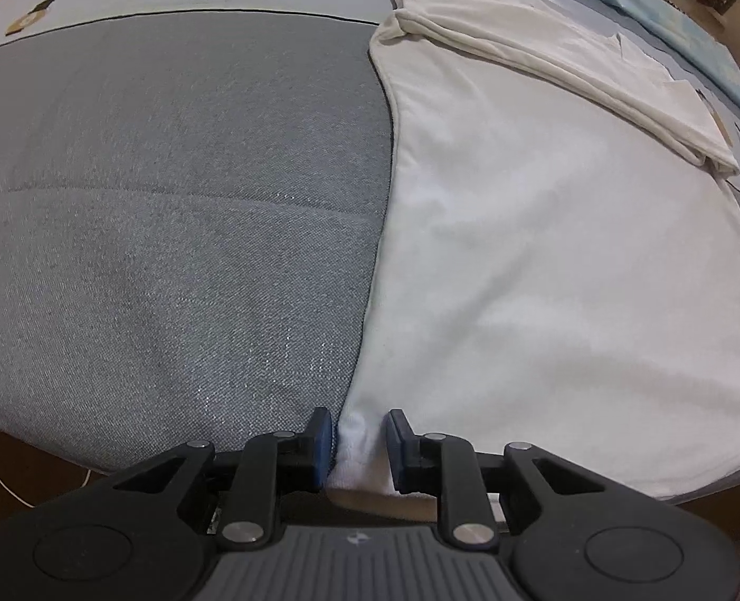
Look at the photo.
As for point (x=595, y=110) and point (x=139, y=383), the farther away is point (x=595, y=110).
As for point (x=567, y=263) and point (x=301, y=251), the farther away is point (x=567, y=263).
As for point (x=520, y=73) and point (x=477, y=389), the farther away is point (x=520, y=73).
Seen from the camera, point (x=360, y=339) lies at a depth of 179 mm.
